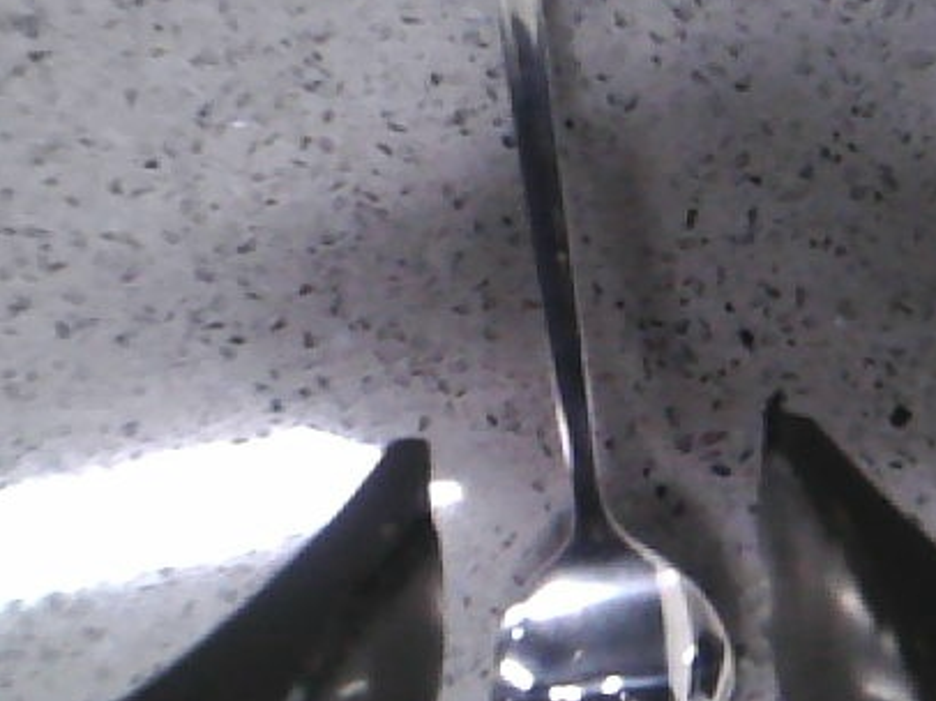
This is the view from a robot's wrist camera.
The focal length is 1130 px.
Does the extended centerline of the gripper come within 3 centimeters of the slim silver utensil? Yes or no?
No
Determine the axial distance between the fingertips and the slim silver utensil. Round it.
About 4 centimeters
